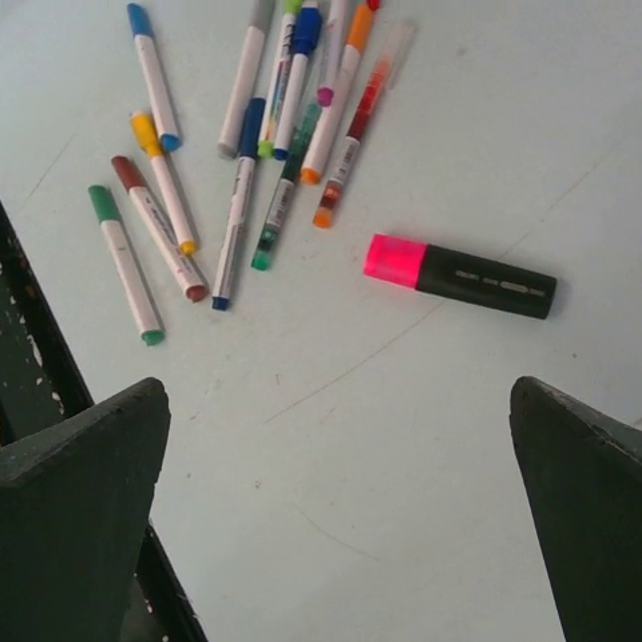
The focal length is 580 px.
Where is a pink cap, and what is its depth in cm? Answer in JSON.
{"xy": [395, 254], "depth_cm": 32.6}
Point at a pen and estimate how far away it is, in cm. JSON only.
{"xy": [249, 134], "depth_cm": 37.2}
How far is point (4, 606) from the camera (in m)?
0.078
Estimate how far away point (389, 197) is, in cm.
35.0
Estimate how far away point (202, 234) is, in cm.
37.8
